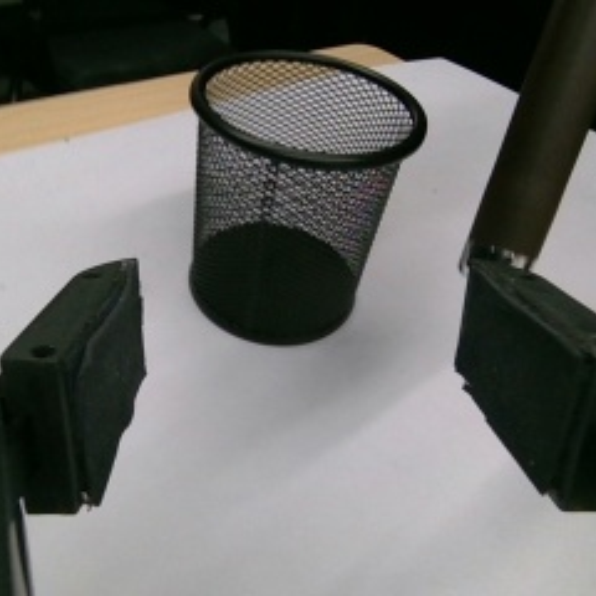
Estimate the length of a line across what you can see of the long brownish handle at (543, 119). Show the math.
Actual size ≈ 1.7 cm
Endpoints: (515, 109), (585, 135)
Size in the image = √((585 − 515)² + (135 − 109)²) = 75 px
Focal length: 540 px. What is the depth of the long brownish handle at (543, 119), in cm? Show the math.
Distance from the camera = focal length × actual size / size in the image = 540 × 1.7 / 75 = 12.2 cm
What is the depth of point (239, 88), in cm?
23.1
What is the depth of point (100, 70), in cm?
91.3
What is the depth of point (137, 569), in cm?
17.2
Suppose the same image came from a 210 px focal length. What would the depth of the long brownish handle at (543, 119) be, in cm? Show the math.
Distance from the camera = focal length × actual size / size in the image = 210 × 1.7 / 75 = 4.8 cm
